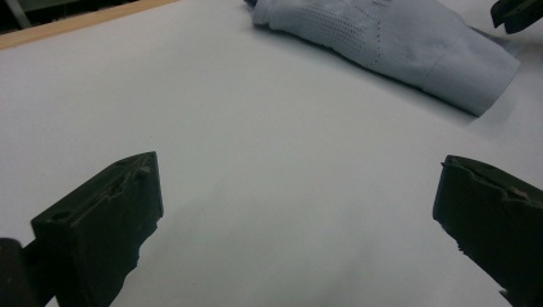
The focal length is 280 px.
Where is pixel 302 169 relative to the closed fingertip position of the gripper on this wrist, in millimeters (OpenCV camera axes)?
(12, 4, 81)

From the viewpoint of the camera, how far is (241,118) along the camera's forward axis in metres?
0.230

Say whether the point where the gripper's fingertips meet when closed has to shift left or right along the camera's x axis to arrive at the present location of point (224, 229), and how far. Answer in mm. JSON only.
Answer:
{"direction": "left", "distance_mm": 37}

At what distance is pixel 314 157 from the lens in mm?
202

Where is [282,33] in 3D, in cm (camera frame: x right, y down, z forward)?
(1.3, -14.7, 34.0)

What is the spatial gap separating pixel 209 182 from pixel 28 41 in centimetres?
34.9

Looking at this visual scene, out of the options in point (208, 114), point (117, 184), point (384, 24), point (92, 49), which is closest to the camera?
point (117, 184)

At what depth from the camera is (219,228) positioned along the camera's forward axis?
0.162m

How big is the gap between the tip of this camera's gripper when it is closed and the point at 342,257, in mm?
69

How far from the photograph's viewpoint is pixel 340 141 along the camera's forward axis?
215 millimetres

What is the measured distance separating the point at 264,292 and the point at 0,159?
7.93 inches

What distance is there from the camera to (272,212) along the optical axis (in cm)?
17.0

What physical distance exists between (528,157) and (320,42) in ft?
0.695

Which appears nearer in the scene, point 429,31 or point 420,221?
point 420,221

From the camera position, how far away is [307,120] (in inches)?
9.07

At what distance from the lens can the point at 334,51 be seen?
314 mm

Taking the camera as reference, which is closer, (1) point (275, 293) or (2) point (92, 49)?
(1) point (275, 293)

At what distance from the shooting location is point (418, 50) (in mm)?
254

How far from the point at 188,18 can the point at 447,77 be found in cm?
31.0

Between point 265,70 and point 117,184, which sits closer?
point 117,184

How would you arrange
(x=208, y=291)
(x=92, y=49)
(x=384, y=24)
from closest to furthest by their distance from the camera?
(x=208, y=291), (x=384, y=24), (x=92, y=49)

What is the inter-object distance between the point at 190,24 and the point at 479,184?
363 millimetres

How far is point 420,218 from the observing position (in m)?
0.171

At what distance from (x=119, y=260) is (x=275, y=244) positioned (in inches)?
3.95

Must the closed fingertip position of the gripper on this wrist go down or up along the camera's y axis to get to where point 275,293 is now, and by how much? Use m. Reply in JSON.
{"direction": "down", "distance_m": 0.062}

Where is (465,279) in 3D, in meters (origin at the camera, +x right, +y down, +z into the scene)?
(0.102, 0.066, 0.146)

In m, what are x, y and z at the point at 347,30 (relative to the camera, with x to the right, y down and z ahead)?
(0.077, -0.126, 0.282)
